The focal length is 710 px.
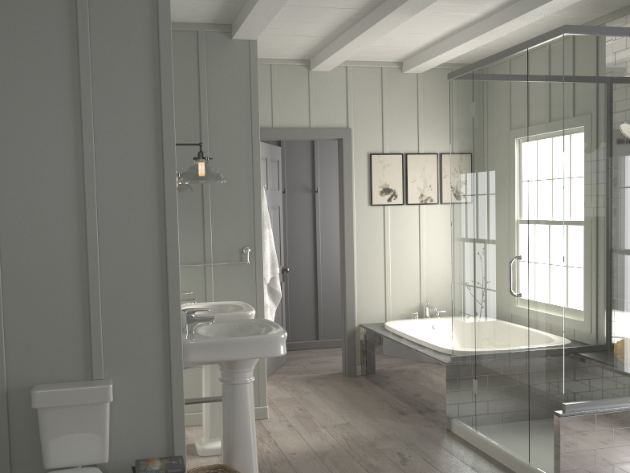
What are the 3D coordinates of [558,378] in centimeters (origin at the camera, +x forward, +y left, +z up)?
(363, -123, -72)

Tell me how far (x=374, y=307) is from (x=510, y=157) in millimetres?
2668

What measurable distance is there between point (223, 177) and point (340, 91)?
10.6ft

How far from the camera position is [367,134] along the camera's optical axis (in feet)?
20.7

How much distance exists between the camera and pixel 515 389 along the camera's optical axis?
402cm

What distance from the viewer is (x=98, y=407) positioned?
294 cm

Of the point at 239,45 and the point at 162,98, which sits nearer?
the point at 162,98

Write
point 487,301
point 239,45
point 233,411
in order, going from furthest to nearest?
point 239,45
point 487,301
point 233,411

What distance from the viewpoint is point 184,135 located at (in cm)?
486

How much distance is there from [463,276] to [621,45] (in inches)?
64.6

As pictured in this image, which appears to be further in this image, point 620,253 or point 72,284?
point 620,253

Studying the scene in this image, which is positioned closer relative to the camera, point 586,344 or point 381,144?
point 586,344

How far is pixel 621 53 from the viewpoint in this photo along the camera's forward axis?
11.9 ft

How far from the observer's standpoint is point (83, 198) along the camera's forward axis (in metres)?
3.01

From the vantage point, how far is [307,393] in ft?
18.9

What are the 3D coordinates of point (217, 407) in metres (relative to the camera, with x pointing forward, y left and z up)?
(4.36, 0.61, -1.06)

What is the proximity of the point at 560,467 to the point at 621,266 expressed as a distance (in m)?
1.06

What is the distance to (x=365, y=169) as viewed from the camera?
6.32 meters

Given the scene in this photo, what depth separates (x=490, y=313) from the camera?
4.26 metres

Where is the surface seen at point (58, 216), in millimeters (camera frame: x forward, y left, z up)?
(2984, 1091, 86)

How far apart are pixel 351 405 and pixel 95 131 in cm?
320

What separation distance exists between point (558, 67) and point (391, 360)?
2.83m

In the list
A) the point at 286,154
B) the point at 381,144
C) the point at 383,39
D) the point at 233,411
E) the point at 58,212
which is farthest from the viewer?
the point at 286,154
